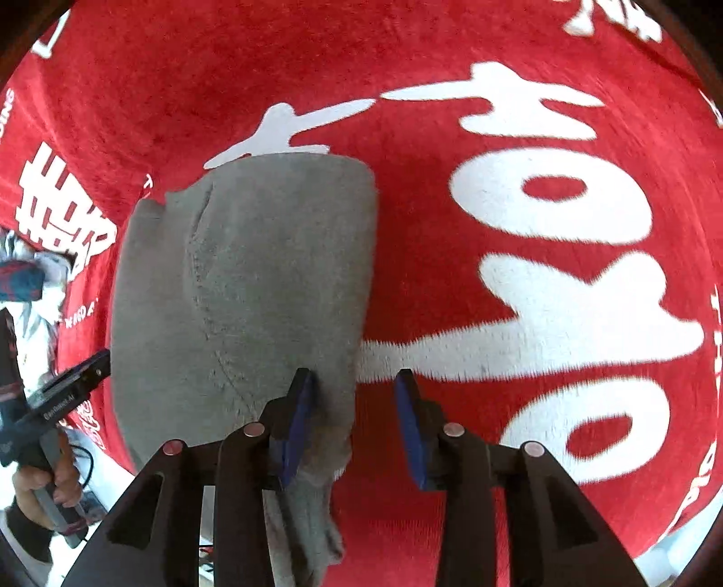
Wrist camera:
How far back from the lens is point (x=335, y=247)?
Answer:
about 141 millimeters
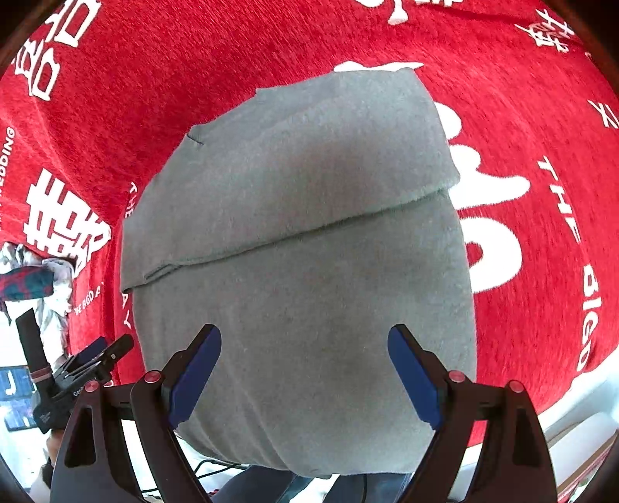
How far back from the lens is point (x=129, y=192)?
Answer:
about 410 millimeters
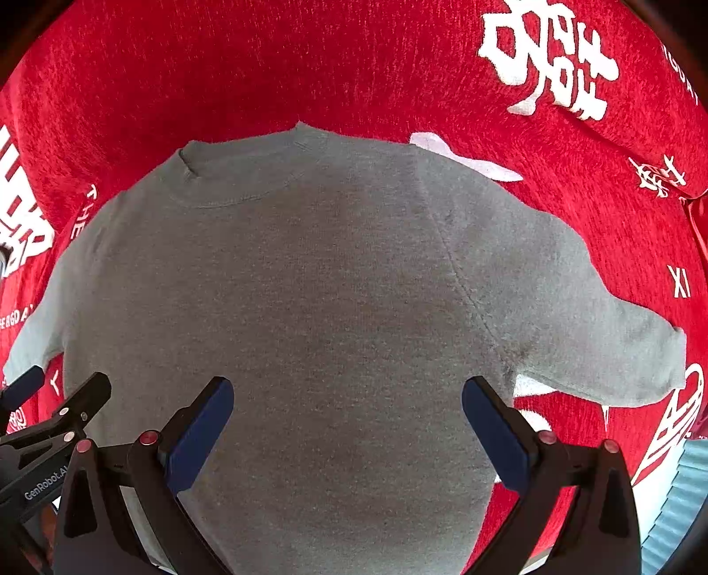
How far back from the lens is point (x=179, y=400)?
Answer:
about 162 millimeters
